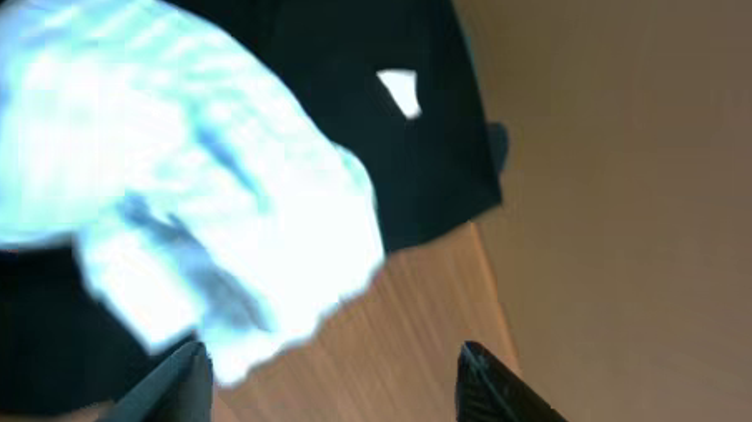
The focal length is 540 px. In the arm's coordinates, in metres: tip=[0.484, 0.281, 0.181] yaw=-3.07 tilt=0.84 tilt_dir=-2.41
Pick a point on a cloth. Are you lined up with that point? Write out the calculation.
Cloth: at (147, 153)
Going straight down, the gripper lands at: (114, 281)
Offset right in the image ≈ 0.003 m
Offset up in the image ≈ 0.043 m
Image right, in the arm's axes = (cos(yaw), sin(yaw)) = (cos(-3.07), sin(-3.07)) = (-0.997, -0.072)
Image up, in the arm's axes = (-sin(yaw), cos(yaw)) = (0.072, -0.997)
Move = offset right · image right + offset up · image up = 0.003 · (-0.997, -0.072) + 0.043 · (0.072, -0.997) = (0.000, -0.043) m
New position = tip + move = (0.484, 0.281) + (0.000, -0.043) = (0.484, 0.238) m
Length of the move = √(0.000² + (-0.043)²) = 0.043 m
Lined up (within 0.02 m)? 0.043 ≥ 0.02, so no
